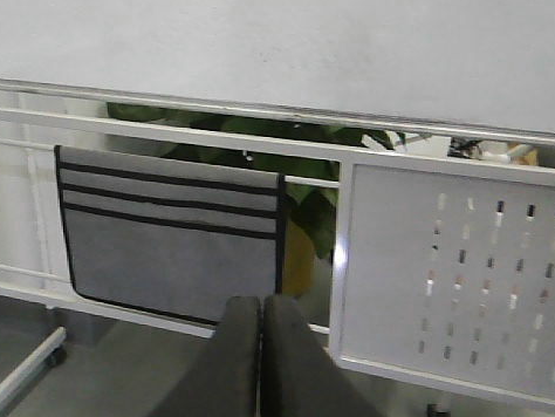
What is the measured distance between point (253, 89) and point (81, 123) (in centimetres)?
30.1

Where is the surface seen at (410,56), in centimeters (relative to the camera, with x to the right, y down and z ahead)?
(17.6, -20.2, 77.2)

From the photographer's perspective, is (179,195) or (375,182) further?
(179,195)

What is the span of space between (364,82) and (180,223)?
372 millimetres

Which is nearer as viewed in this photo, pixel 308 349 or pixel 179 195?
pixel 308 349

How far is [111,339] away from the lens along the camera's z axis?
1.67m

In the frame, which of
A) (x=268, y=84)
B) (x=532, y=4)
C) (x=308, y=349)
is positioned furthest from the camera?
(x=268, y=84)

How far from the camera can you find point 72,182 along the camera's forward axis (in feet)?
3.23

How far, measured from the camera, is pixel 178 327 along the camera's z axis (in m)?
1.04

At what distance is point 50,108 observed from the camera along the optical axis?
1223 millimetres

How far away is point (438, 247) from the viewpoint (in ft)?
2.83

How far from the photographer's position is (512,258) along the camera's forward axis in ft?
2.75

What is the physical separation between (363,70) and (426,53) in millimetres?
85

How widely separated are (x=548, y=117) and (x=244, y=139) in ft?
1.35

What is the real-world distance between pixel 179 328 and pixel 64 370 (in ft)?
2.16

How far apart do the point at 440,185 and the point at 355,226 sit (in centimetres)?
14.1

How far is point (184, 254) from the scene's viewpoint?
3.185ft

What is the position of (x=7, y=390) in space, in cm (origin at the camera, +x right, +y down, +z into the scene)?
(-63.1, 42.6, 136.1)

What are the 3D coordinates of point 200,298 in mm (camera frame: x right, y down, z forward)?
(-133, 155, 1002)

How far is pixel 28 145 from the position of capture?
3.305 feet

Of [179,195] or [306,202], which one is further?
[306,202]

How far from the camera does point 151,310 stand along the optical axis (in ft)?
3.43

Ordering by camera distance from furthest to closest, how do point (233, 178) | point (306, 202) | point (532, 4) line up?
1. point (306, 202)
2. point (233, 178)
3. point (532, 4)
